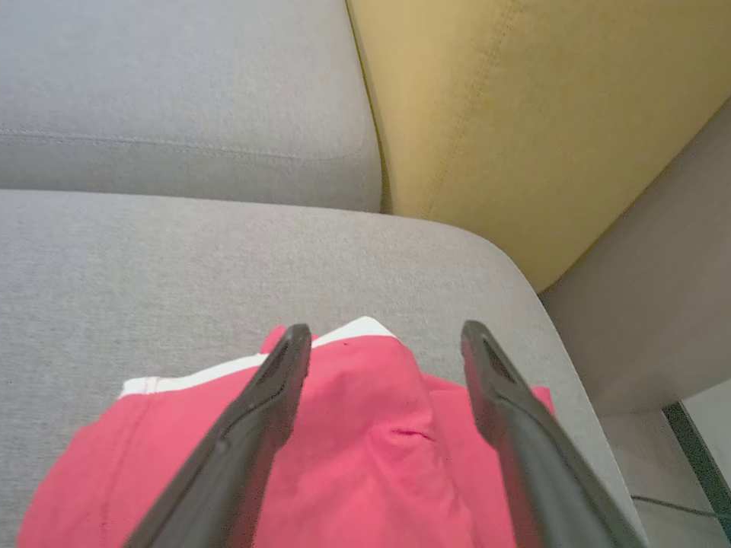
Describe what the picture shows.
Two dark gripper fingers reach towards a red garment with white trim lying on a grey upholstered seat, with a grey cushion and a yellow one behind it.
Now find how far the surface at (441,321) is from the mustard-yellow fabric backrest at (538,113). Measure in millimeters. Number only.
231
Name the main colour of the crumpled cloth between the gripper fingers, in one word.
Red
At what distance from the camera does the mustard-yellow fabric backrest at (538,113) appear (millimeters)? Number only.
364
Of the surface at (401,431) and the surface at (719,323), is the latter farther from the camera?
yes
Out of the surface at (441,321) and the surface at (534,160), which one is the farther away?
surface at (534,160)
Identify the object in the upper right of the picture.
It is a mustard-yellow upholstered cushion or panel of the sofa.
